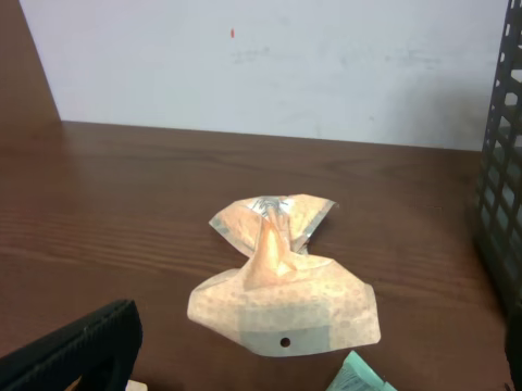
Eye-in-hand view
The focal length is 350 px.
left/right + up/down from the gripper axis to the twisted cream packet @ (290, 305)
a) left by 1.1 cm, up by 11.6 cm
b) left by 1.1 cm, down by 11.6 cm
b
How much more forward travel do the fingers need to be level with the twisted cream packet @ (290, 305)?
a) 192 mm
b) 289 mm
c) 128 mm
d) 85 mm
c
